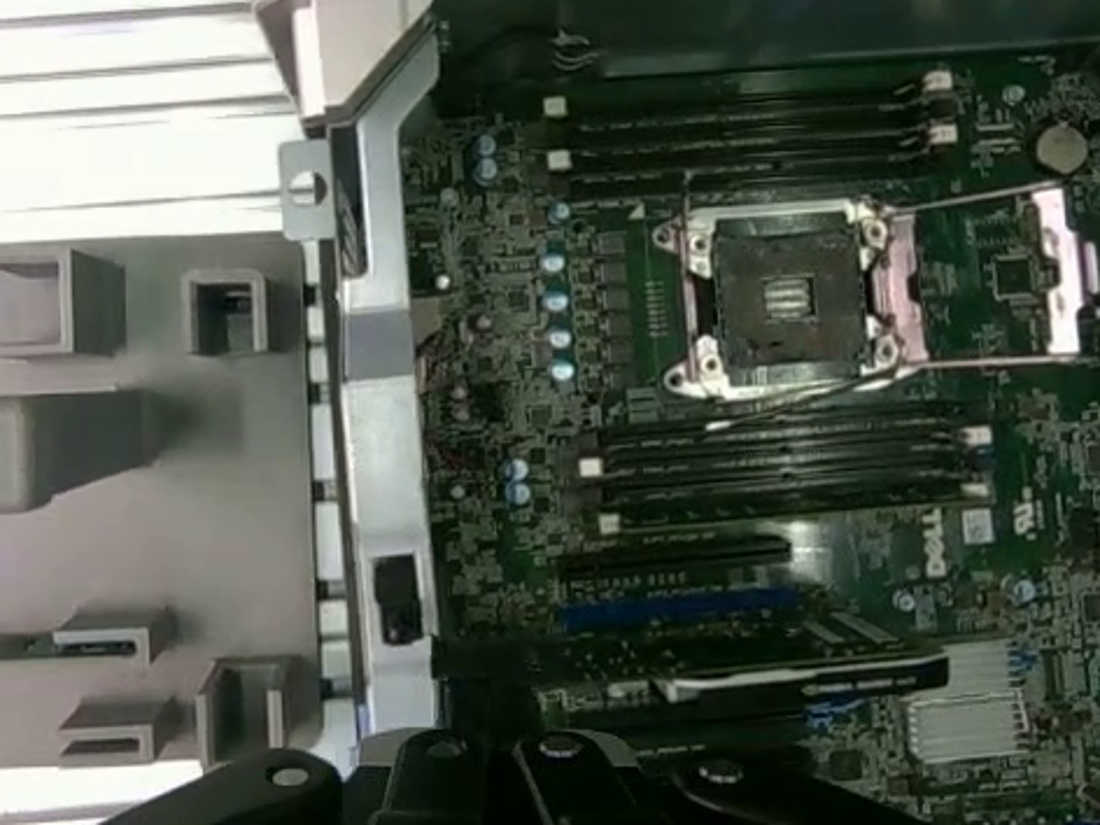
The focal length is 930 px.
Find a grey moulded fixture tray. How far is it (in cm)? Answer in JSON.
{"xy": [40, 448], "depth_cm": 23.5}
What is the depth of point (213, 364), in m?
0.369
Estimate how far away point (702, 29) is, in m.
0.320
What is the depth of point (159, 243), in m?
0.371
